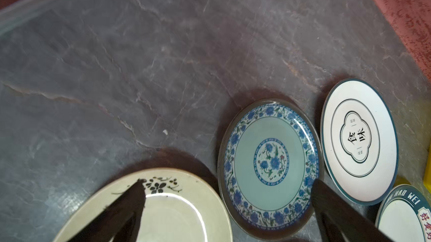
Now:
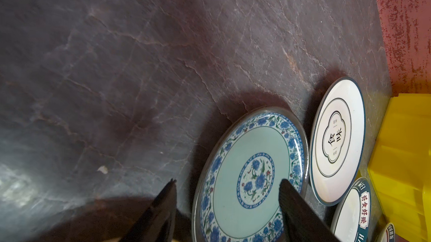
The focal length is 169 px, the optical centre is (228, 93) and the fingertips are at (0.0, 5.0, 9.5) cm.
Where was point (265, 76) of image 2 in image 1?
[270, 80]
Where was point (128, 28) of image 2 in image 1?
[179, 55]
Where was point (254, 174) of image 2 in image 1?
[269, 155]
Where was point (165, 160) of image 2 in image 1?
[200, 132]
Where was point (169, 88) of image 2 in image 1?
[201, 87]
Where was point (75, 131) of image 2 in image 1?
[153, 108]
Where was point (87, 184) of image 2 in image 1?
[157, 139]
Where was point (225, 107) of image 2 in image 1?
[239, 101]
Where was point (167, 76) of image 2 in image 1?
[200, 80]
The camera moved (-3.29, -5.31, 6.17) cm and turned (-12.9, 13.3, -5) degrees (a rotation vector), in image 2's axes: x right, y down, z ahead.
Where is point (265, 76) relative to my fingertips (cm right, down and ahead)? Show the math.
Same point in image 1: (270, 80)
Lens distortion: small
Without the rotation = (270, 80) rotated by (12.9, -13.3, 5) degrees = (233, 43)
Shift in y = 43 − 76 = -33 px
Pixels from centre = 43 − 93 = -50 px
Depth = (focal length × move down − pixels from centre × move ahead) ÷ shift = (169 × (-5.31) − (-50) × 6.17) ÷ (-33) = (-897.39 − (-308.5)) ÷ (-33) = -588.89 ÷ (-33) = 17.8 cm
Right of the camera ≈ 3.9 cm
Down from the camera ≈ -1.6 cm
From the fingertips = (right, down, depth) − fingertips = (3.9, -1.6, 17.8) − (0.0, 5.0, 9.5) = (3.9, -6.6, 8.3) cm
Between the fingers? no
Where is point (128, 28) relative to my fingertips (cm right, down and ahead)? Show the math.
Same point in image 1: (179, 55)
Lens distortion: small
Without the rotation = (179, 55) rotated by (12.9, -13.3, 5) degrees = (132, -2)
Shift in y = -2 − 28 = -30 px
Pixels from centre = -2 − 93 = -95 px
Depth = (focal length × move down − pixels from centre × move ahead) ÷ shift = (169 × (-5.31) − (-95) × 6.17) ÷ (-30) = (-897.39 − (-586.15)) ÷ (-30) = -311.24 ÷ (-30) = 10.4 cm
Right of the camera ≈ -6.2 cm
Down from the camera ≈ -3.7 cm
From the fingertips = (right, down, depth) − fingertips = (-6.2, -3.7, 10.4) − (0.0, 5.0, 9.5) = (-6.2, -8.7, 0.9) cm
Between the fingers? no
